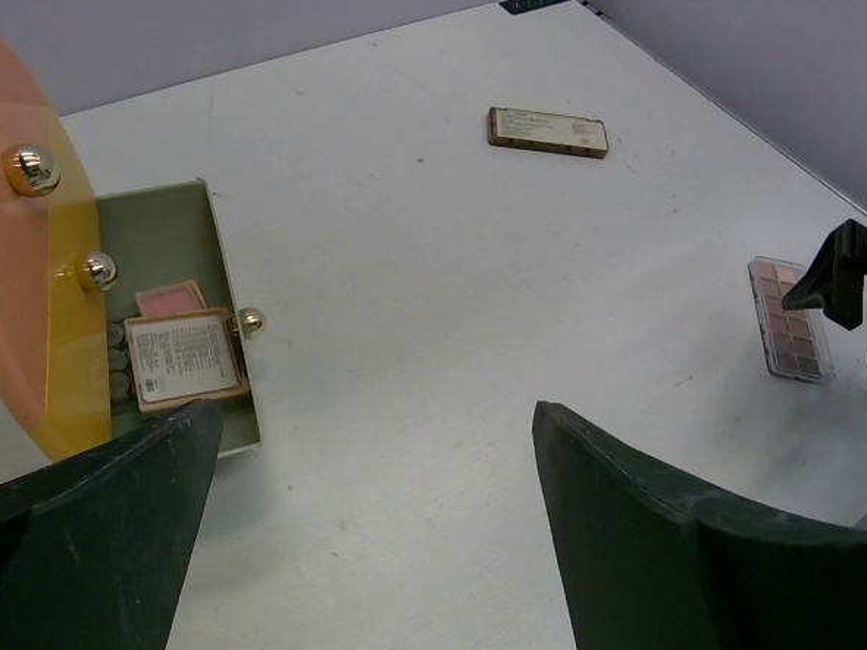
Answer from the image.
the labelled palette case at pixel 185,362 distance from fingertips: 26.9 centimetres
